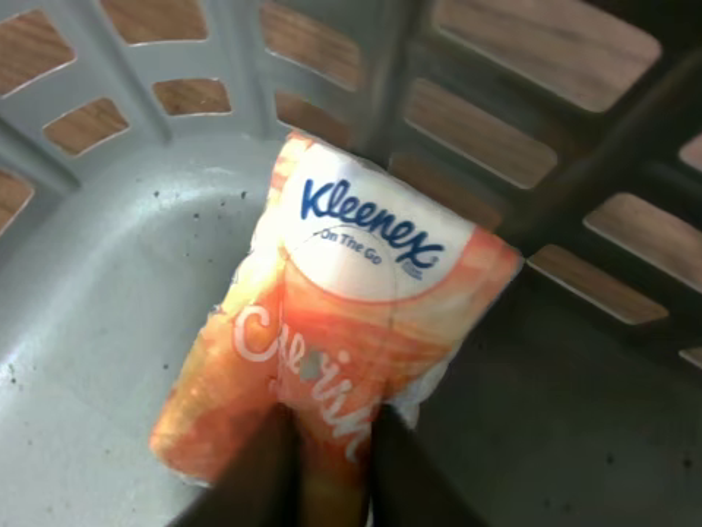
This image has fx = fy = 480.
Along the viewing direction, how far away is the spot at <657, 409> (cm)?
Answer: 11.0 cm.
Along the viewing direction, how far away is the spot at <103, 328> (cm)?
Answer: 11.6 cm.
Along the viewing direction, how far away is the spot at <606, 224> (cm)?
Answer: 8.0 cm.
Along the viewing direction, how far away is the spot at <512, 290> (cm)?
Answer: 11.7 cm.
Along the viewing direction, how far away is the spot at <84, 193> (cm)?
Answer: 11.3 cm.
